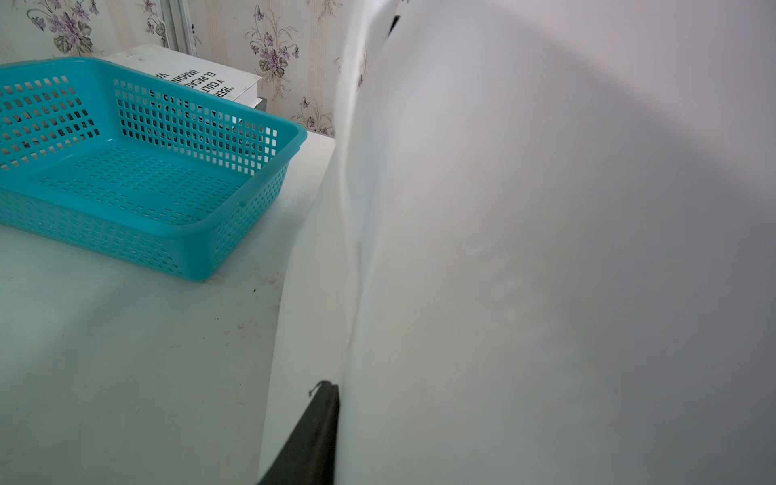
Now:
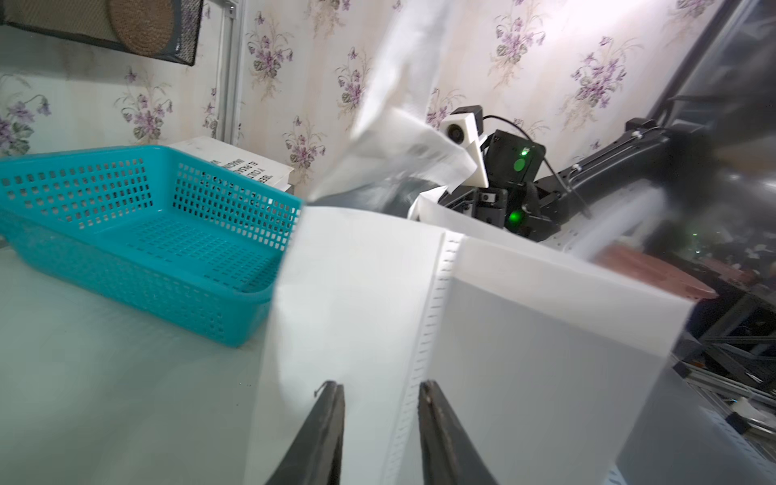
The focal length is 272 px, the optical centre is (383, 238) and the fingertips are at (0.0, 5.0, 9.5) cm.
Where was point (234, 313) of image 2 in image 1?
[180, 248]
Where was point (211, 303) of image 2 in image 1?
[150, 240]
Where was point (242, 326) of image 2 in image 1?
[197, 261]
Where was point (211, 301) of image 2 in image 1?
[149, 238]
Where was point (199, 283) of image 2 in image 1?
[131, 221]
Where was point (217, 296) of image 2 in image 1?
[151, 233]
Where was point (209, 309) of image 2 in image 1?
[153, 246]
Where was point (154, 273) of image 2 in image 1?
[78, 214]
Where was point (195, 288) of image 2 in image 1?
[125, 227]
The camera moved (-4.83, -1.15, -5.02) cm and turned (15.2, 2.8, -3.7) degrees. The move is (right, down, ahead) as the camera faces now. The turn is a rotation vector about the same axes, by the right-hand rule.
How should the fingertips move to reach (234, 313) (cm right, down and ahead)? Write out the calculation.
Match in image 1: (180, 248)
Lens distortion: small
With the camera's turn undone = (180, 248) rotated by (-15.2, -2.8, 3.7) degrees = (147, 310)
Parallax in x = 147 - 234 = -87 px
Pixels from centre = 147 - 383 = -236 px
Depth = (focal length * move right - pixels from centre * move ahead) / parallax = (272 * (-4.83) - (-236) * (-5.02)) / (-87) = (-1313.76 - 1184.72) / (-87) = -2498.48 / (-87) = 28.7 cm
Right of the camera ≈ -15.7 cm
Down from the camera ≈ 7.3 cm
Offset = (right, down, depth) - fingertips = (-15.7, 7.3, 28.7) - (0.0, 5.0, 9.5) = (-15.7, 2.3, 19.2) cm
Between the fingers? no
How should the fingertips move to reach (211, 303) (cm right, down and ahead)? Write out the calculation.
Match in image 1: (150, 240)
Lens distortion: small
With the camera's turn undone = (150, 240) rotated by (-15.2, -2.8, 3.7) degrees = (116, 299)
Parallax in x = 116 - 211 = -95 px
Pixels from centre = 116 - 383 = -267 px
Depth = (focal length * move right - pixels from centre * move ahead) / parallax = (272 * (-4.83) - (-267) * (-5.02)) / (-95) = (-1313.76 - 1340.34) / (-95) = -2654.1 / (-95) = 27.9 cm
Right of the camera ≈ -17.6 cm
Down from the camera ≈ 6.2 cm
Offset = (right, down, depth) - fingertips = (-17.6, 6.2, 27.9) - (0.0, 5.0, 9.5) = (-17.6, 1.2, 18.4) cm
Between the fingers? no
